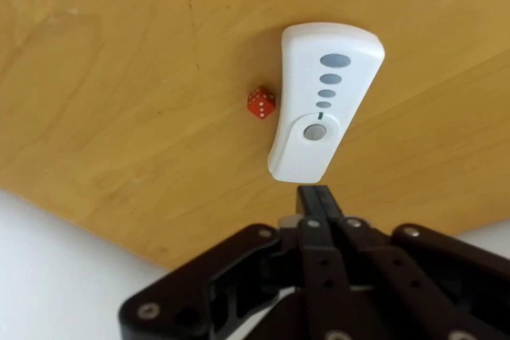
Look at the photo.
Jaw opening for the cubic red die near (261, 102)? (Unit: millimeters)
About 21 millimeters
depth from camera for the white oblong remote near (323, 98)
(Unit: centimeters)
About 21.9 centimeters
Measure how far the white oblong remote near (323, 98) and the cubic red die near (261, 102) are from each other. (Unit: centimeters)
About 4.6 centimeters
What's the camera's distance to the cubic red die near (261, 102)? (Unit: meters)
About 0.245 meters
